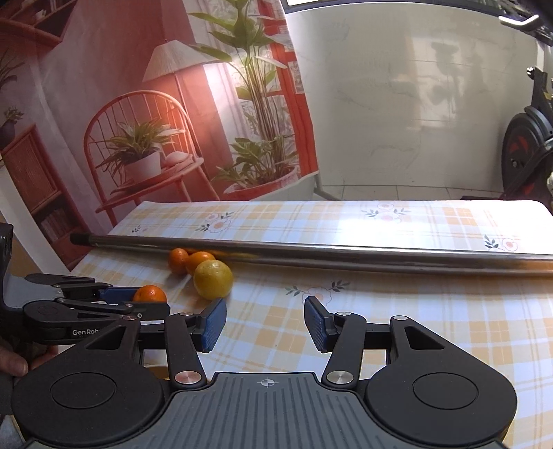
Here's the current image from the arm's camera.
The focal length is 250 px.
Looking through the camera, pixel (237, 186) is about 1060 mm away.
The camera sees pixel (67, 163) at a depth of 707 mm.
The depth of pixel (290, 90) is 930 mm.
